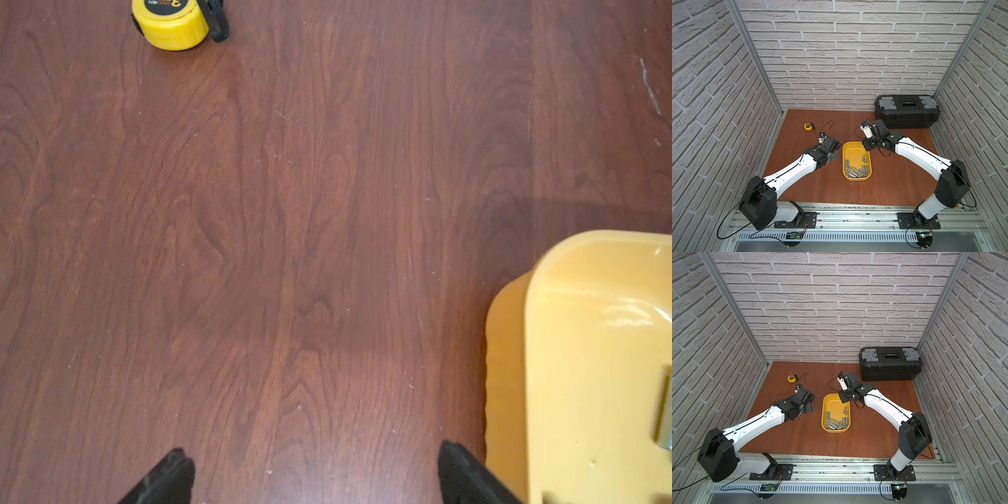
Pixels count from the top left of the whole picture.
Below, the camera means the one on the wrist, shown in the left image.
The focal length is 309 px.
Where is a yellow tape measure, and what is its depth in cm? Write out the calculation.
Position in the image: (171, 21)
Edges: (134, 24), (228, 24)
Size in the image = 228 - 134 = 94 px
True size ≈ 7.7 cm
Distance = focal length × true size / size in the image = 309 × 7.7 / 94 = 25.3 cm
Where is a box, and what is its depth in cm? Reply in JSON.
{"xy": [600, 331], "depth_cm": 22.0}
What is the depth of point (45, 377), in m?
0.215
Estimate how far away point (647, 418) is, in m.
0.207
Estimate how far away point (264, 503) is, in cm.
20.0
